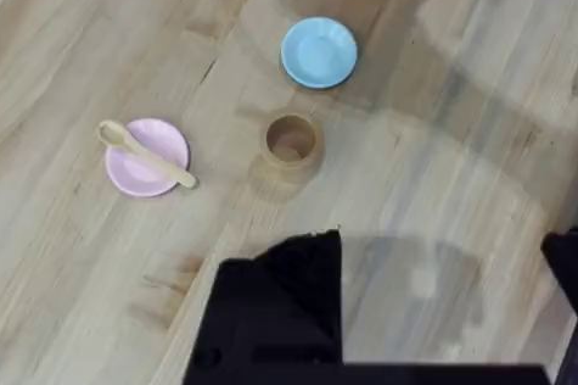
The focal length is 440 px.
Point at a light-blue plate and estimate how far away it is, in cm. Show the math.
Location: (319, 44)
Edges: (281, 52), (357, 52)
Span in pixels = 357 - 281 = 76 px
Actual span ~ 7.8 cm
Depth = focal length * actual span / span in pixels = 440 * 7.8 / 76 = 45.2 cm
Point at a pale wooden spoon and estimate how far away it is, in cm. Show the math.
Location: (114, 135)
Edges: (99, 126), (197, 179)
Span in pixels = sqrt((197 - 99)**2 + (179 - 126)**2) = 111 px
Actual span ~ 11.2 cm
Depth = focal length * actual span / span in pixels = 440 * 11.2 / 111 = 44.4 cm
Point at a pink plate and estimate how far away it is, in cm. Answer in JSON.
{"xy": [135, 178], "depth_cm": 43.7}
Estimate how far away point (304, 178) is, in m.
0.436
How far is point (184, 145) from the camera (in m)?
0.439
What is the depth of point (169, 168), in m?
0.429
